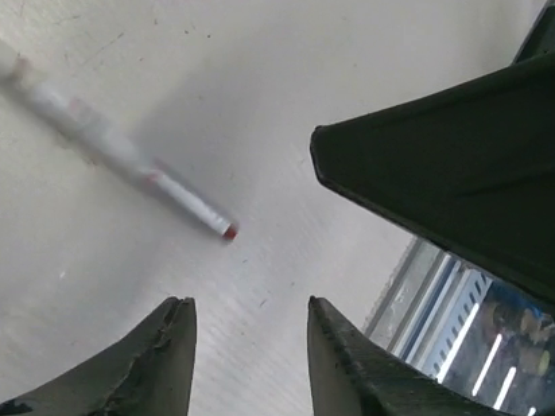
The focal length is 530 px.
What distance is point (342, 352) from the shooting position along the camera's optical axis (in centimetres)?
9.9

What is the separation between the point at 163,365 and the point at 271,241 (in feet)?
0.529

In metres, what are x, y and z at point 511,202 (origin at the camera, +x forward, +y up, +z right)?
(0.123, 0.001, 0.053)

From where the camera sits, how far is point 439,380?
1.294 feet

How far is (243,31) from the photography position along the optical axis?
0.750ft

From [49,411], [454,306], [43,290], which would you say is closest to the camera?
[49,411]

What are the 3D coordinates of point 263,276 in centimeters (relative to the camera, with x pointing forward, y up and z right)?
(25.2, -3.3, -0.7)

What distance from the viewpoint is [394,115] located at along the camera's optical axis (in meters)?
0.129

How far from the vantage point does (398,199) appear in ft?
0.419

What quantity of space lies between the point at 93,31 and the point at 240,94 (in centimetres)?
6.9

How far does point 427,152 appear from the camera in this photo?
0.418 ft

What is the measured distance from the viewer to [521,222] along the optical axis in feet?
0.401

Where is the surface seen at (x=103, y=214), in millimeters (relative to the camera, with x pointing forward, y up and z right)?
(190, -3, -64)

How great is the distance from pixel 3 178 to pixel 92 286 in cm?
5.0

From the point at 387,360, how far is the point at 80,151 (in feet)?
0.435

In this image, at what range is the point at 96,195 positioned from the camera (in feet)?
0.617

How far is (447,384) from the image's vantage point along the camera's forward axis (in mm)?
403

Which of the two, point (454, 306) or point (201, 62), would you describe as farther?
point (454, 306)

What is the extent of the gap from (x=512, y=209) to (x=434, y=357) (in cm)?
28.8

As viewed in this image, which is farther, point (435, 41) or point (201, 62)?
point (435, 41)

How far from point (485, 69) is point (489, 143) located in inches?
11.54

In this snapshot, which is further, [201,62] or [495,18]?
[495,18]

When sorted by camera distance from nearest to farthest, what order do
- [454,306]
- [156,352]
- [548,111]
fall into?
[156,352] → [548,111] → [454,306]
